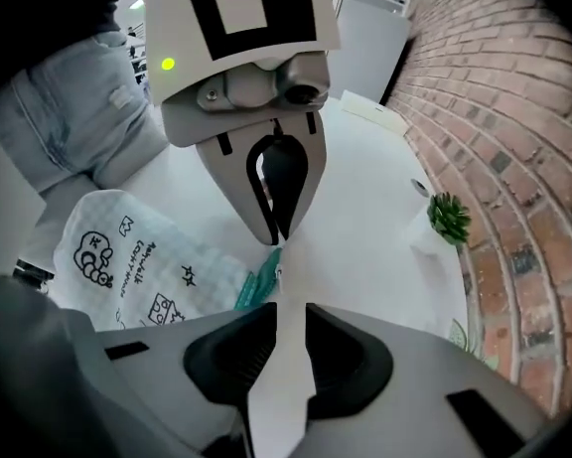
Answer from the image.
How far from pixel (320, 278) is pixel (344, 177)?
A: 0.124 m
B: 0.085 m
C: 0.059 m
D: 0.180 m
D: 0.180 m

Work out how far pixel (296, 301) is from the camera's viewpoint.
A: 0.124 m
B: 0.078 m
A: 0.124 m

Distance from camera: which is greater, pixel (318, 199) or pixel (315, 227)?
A: pixel (315, 227)
B: pixel (318, 199)
B: pixel (318, 199)

Give me the range from the camera to pixel (344, 177).
A: 0.131 m
B: 0.236 m
B: 0.236 m

Could you work out the distance between pixel (386, 143) and pixel (315, 227)?
A: 0.464 m
B: 0.311 m
A: 0.464 m

Is pixel (386, 143) in front of pixel (320, 278), as seen from the camera?
A: Yes
B: No
B: No

What distance is pixel (430, 209) from the camera at?
A: 0.138 m
B: 0.064 m
A: 0.138 m

